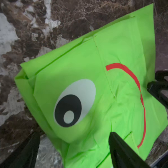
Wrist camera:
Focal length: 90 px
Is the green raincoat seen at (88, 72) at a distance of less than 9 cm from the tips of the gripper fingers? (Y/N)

Y

